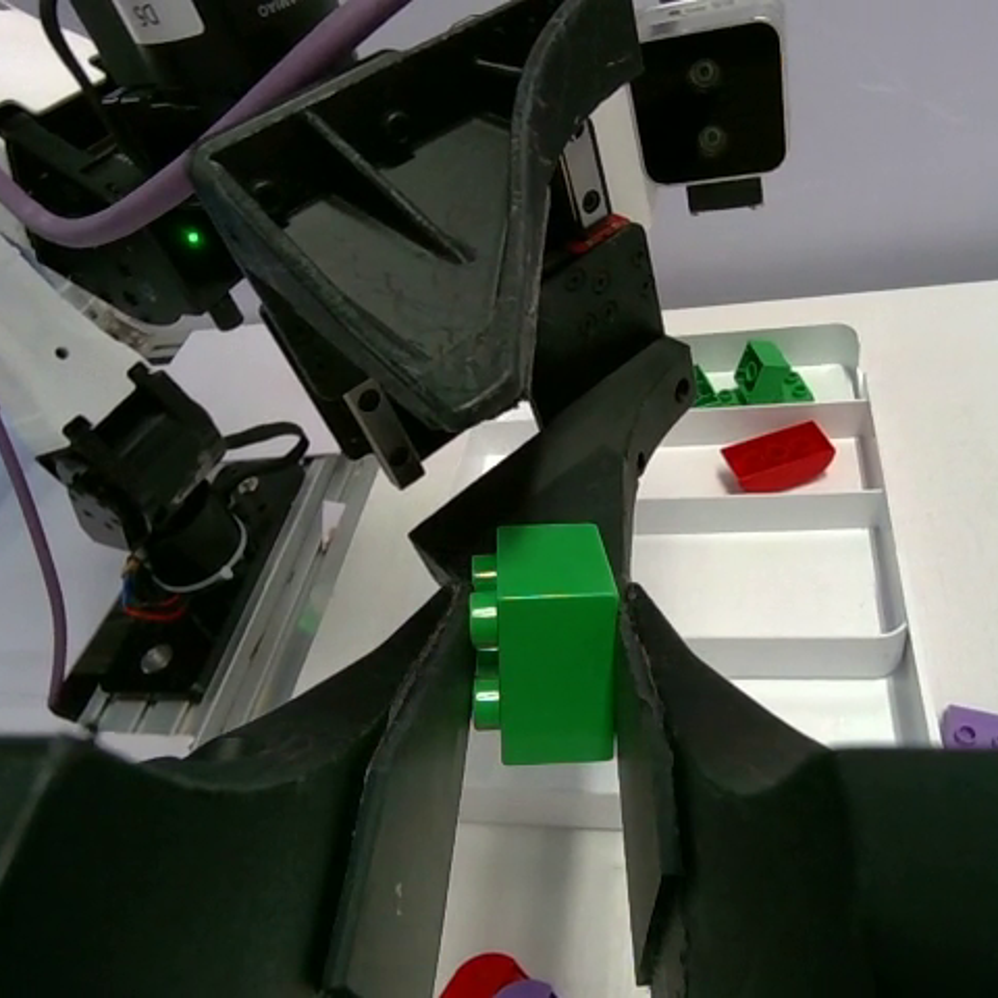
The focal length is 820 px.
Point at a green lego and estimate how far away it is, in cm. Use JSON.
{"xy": [545, 603], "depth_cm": 12.5}
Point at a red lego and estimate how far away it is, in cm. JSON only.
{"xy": [784, 458], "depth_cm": 50.5}
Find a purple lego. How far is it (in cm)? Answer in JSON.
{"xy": [965, 728], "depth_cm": 37.2}
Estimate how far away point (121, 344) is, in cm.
44.3
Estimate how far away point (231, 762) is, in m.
0.070
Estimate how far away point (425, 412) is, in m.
0.116
